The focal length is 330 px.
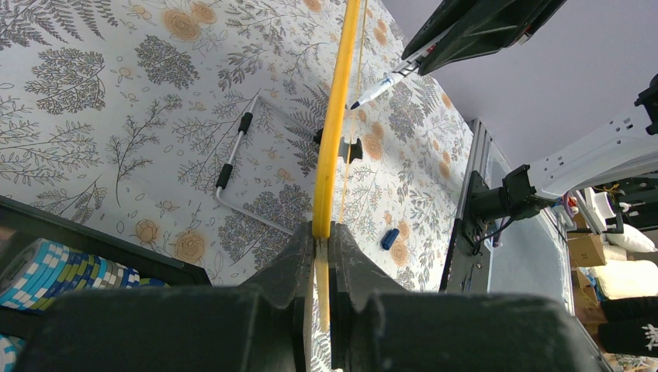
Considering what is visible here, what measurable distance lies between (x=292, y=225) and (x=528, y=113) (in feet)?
2.511

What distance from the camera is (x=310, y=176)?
434 mm

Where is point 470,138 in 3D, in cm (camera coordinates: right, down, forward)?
(35.1, -12.9, 83.3)

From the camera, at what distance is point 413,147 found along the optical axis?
0.633m

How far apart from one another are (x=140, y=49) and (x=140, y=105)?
64 millimetres

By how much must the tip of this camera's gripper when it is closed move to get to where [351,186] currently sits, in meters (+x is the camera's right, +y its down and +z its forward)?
(0.033, -0.023, 0.331)

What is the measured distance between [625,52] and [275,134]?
2.562 ft

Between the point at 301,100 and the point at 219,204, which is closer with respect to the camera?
the point at 219,204

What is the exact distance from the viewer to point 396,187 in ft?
1.812

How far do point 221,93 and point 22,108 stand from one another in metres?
0.176

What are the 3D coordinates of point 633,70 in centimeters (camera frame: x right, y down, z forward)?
(65.7, -26.0, 71.7)

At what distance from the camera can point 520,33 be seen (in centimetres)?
24.6

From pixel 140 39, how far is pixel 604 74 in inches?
35.87

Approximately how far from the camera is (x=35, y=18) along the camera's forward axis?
279mm

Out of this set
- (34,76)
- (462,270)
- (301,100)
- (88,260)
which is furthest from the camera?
(462,270)

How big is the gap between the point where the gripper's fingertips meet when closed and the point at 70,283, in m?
0.158

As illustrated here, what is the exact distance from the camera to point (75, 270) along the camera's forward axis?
0.194 metres

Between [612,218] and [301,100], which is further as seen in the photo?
[612,218]

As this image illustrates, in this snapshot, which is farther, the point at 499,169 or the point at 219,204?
the point at 499,169

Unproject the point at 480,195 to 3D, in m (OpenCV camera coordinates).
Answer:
(0.316, 0.013, 0.701)

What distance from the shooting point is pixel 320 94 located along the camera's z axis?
498mm

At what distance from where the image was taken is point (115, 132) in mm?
293

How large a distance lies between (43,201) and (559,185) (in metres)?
0.680

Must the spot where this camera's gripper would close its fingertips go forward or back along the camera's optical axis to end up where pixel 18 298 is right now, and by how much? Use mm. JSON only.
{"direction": "forward", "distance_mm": 29}

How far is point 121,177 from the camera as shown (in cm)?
28.5

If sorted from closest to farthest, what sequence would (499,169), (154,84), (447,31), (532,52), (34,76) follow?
(447,31) → (34,76) → (154,84) → (532,52) → (499,169)

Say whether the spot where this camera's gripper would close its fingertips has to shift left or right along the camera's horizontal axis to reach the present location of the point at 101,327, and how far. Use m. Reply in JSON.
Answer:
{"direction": "left", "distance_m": 0.020}
